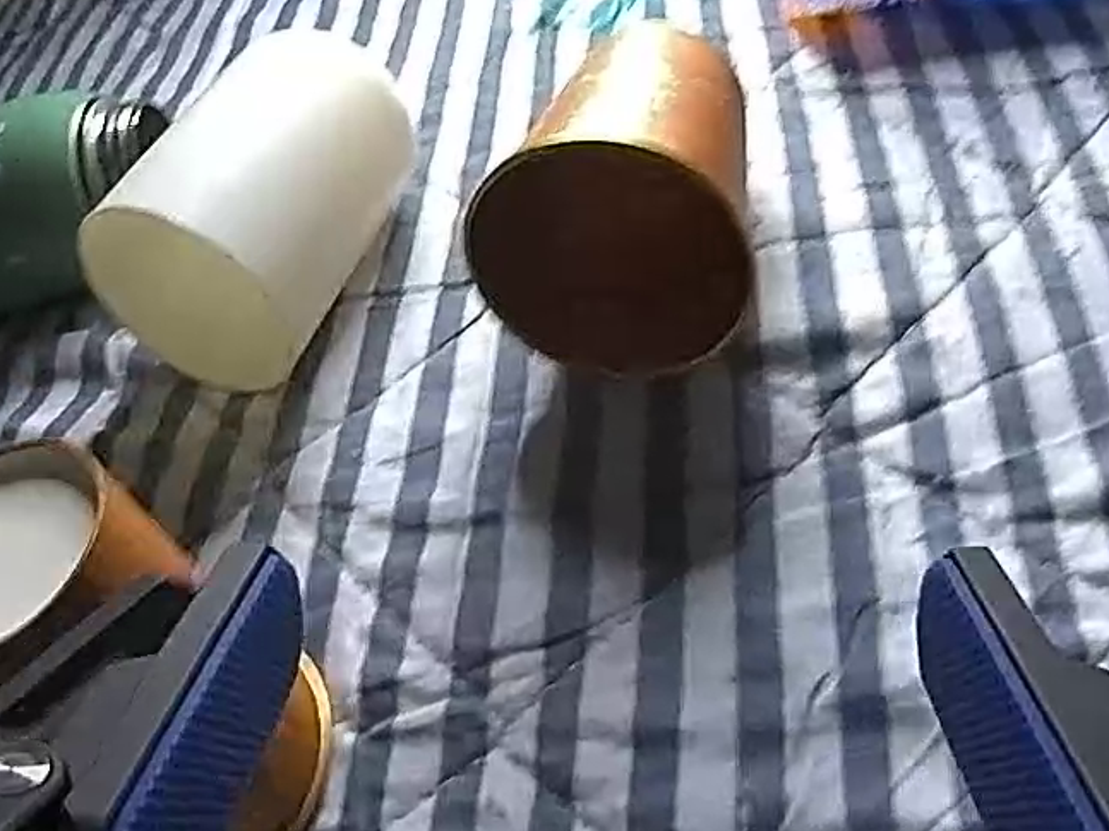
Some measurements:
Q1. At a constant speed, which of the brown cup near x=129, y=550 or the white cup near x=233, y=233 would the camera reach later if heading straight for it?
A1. the white cup

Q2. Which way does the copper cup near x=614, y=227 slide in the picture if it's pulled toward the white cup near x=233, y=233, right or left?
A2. left

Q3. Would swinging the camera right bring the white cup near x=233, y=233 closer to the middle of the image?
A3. no

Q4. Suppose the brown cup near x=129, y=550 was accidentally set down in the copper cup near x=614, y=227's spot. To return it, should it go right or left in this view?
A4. left

